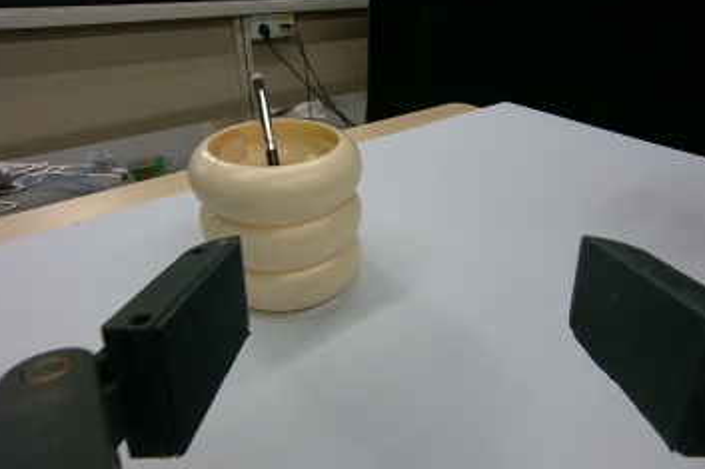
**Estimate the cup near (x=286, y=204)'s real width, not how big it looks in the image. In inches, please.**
3.7 inches

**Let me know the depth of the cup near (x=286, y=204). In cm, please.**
22.7 centimeters

